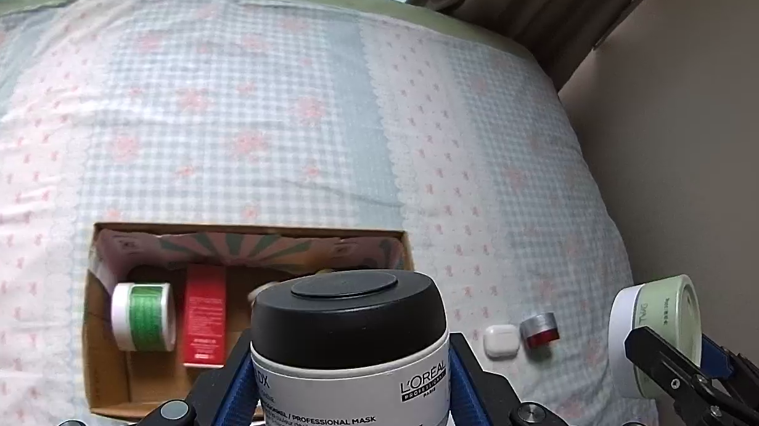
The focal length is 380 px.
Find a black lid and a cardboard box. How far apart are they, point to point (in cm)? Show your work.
Black lid: at (359, 317), depth ≈ 8.1 cm
Cardboard box: at (123, 384), depth ≈ 31.4 cm
Offset across the image ≈ 26.6 cm
Depth offset = 31.4 - 8.1 = 23.3 cm
Straight-line distance = √(offset across the image² + depth offset²) = √(26.6² + 23.3²) = 35.4 cm
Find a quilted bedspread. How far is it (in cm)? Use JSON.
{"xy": [270, 128], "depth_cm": 49.5}
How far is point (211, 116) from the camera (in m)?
0.475
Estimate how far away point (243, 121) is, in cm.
48.7
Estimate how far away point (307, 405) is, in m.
0.078
